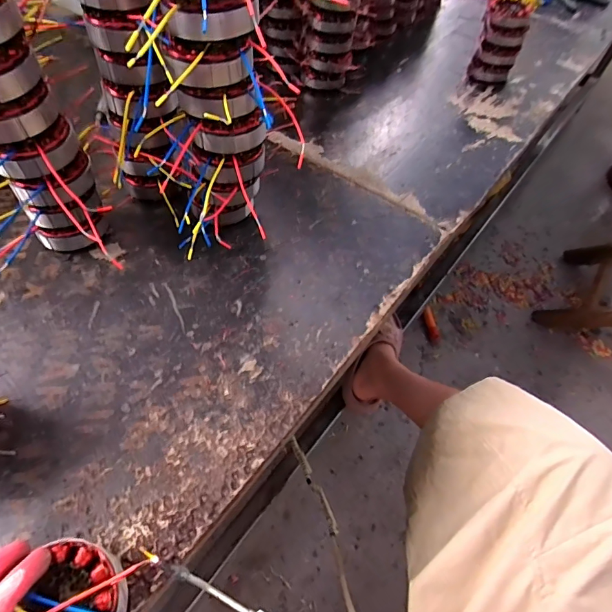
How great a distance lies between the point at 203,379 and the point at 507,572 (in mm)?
360

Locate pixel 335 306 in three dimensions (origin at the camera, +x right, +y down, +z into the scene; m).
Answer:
(0.034, 0.001, 0.491)

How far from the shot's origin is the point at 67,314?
1.484ft

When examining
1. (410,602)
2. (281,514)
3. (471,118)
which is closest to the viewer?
(410,602)

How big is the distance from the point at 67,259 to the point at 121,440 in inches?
10.27

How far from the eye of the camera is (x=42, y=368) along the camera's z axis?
0.411 metres

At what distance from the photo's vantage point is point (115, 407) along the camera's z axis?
0.394m

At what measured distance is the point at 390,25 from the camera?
0.973 metres

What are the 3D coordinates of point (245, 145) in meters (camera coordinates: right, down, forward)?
(-0.071, -0.186, 0.473)

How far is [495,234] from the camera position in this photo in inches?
52.68

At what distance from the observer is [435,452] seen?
0.618 m

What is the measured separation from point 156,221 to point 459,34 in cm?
88.7

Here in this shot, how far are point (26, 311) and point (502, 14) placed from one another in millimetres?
936

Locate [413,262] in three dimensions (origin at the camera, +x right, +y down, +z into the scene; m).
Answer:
(0.140, -0.058, 0.545)

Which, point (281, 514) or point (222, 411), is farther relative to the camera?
point (281, 514)

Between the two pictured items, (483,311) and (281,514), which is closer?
(281,514)

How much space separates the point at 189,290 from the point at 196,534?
0.867 feet

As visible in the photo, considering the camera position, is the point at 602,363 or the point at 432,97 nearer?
the point at 432,97

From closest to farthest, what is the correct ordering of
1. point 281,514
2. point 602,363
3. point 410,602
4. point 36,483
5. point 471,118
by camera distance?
point 36,483, point 410,602, point 471,118, point 281,514, point 602,363

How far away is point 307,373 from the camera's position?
0.437m

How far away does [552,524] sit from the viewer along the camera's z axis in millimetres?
434

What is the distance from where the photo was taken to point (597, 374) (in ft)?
3.580

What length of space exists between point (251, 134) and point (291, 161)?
17.1 cm
